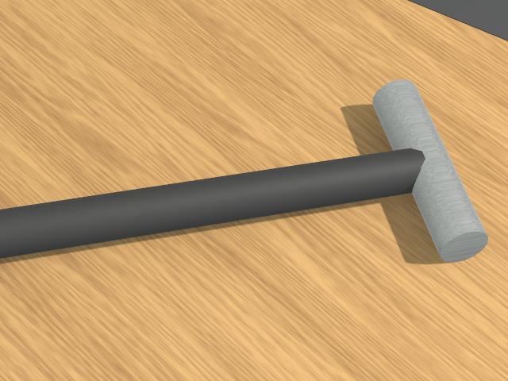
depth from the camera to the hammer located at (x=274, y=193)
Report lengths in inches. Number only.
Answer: 25.0
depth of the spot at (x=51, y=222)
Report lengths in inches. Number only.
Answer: 23.9
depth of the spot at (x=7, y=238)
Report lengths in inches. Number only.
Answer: 23.7
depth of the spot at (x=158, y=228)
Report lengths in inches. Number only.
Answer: 24.5
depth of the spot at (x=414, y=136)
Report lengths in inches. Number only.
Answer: 26.2
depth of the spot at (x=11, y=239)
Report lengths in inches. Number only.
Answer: 23.7
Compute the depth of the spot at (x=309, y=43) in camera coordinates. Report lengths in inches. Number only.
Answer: 29.1
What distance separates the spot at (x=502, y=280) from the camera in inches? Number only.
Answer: 25.3
